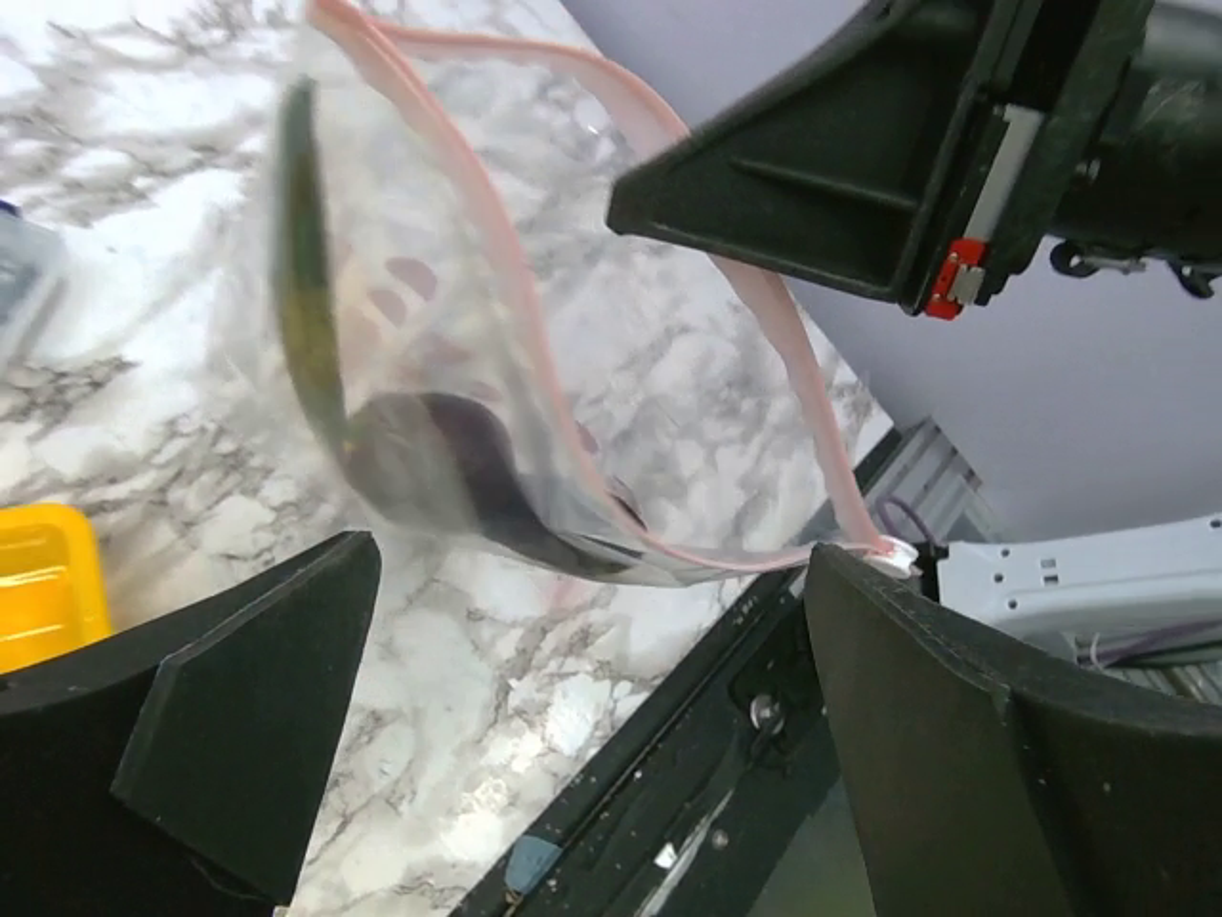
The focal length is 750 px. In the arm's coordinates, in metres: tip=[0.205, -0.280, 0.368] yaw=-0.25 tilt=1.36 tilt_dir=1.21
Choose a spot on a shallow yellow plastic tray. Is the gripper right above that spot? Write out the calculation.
Shallow yellow plastic tray: at (52, 593)
Going straight down, the gripper lands at: (327, 743)
Gap right in the image ~ -0.151 m
Gap up in the image ~ 0.067 m
Image right, in the arm's axes = (cos(yaw), sin(yaw)) = (cos(-0.25), sin(-0.25)) = (0.969, -0.247)
Image up, in the arm's axes = (-sin(yaw), cos(yaw)) = (0.247, 0.969)
Move = gap right * image right + gap up * image up = -0.151 * (0.969, -0.247) + 0.067 * (0.247, 0.969) = (-0.130, 0.102) m
Target = tip + move = (0.205, -0.280) + (-0.130, 0.102) = (0.075, -0.178) m
Length of the move = sqrt((-0.130)**2 + 0.102**2) = 0.165 m
Lined up (within 0.02 m)? 0.165 >= 0.02, so no
